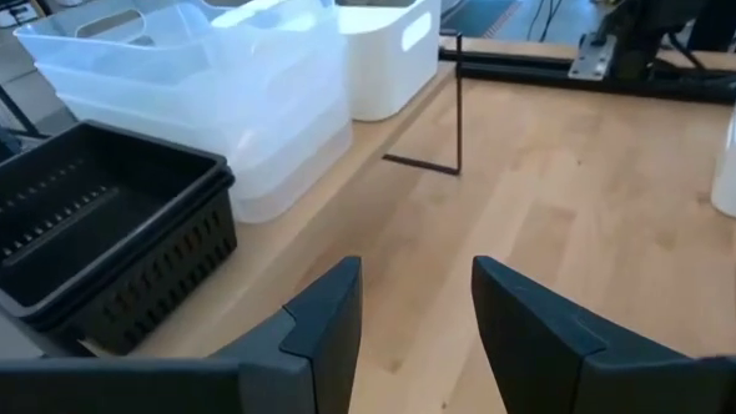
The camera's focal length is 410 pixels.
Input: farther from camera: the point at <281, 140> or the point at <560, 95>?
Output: the point at <560, 95>
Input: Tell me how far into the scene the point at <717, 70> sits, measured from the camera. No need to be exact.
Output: 59 centimeters
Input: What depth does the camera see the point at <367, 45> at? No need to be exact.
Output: 32 centimeters
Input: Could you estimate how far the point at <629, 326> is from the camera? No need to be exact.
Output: 34 centimeters
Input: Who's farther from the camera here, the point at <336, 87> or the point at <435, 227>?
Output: the point at <435, 227>
